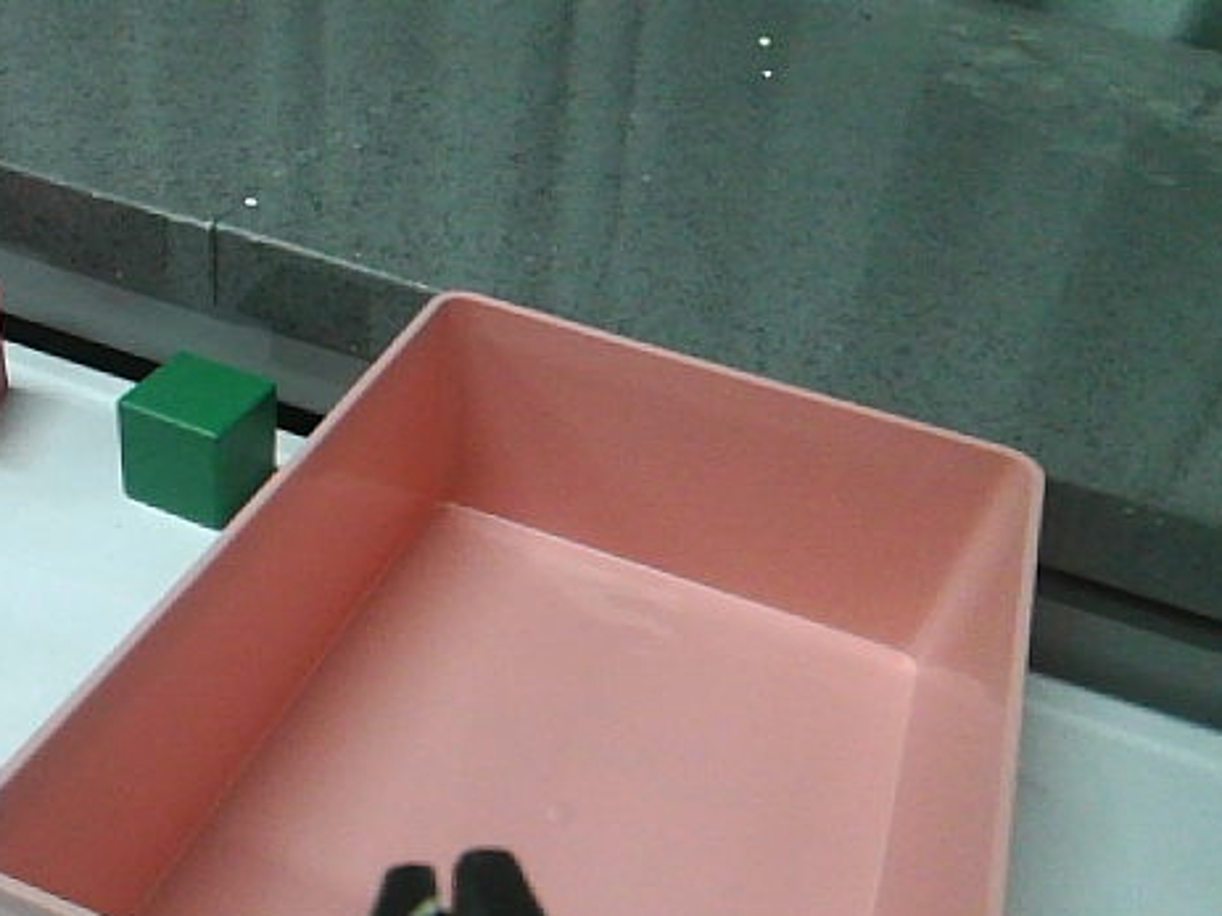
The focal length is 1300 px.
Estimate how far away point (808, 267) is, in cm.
59.5
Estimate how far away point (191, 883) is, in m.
0.414
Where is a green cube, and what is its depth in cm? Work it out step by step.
Position in the image: (196, 428)
Opposite edges: (171, 511), (219, 366)
Size in the image = √((219 − 171)² + (511 − 366)²) = 153 px
True size ≈ 6.5 cm
Distance from the camera = focal length × true size / size in the image = 1300 × 6.5 / 153 = 55.2 cm
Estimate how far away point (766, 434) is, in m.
0.503
